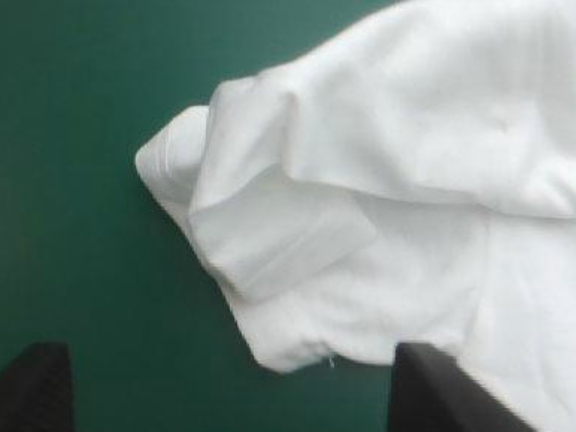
Can you tell if the sleeve seen at x=279, y=253 is more than 40 centimetres away from the camera?
1: No 2: Yes
-> 1
Out of the spot at x=394, y=343 and the spot at x=96, y=70, which is closer in?
1: the spot at x=96, y=70 2: the spot at x=394, y=343
-> 2
The spot at x=373, y=407 and the spot at x=12, y=72: which of them is farther from the lens?
1: the spot at x=373, y=407 2: the spot at x=12, y=72
-> 2
Depth to the spot at x=243, y=410, please.
1: 25.4 centimetres 2: 54.0 centimetres 3: 244.6 centimetres 4: 114.9 centimetres
-> 1
